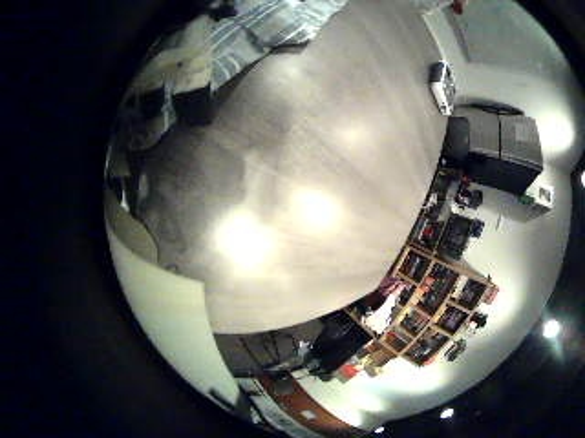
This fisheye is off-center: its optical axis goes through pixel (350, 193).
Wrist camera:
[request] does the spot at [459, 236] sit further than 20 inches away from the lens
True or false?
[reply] True
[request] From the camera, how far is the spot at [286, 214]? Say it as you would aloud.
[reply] Six inches
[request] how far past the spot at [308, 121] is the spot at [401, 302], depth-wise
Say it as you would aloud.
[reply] Fifty-six inches
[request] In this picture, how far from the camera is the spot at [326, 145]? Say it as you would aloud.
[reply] Seven inches
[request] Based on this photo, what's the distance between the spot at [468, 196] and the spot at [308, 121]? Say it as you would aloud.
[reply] Eighty-two inches
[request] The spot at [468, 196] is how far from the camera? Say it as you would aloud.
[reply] Fifty-seven inches
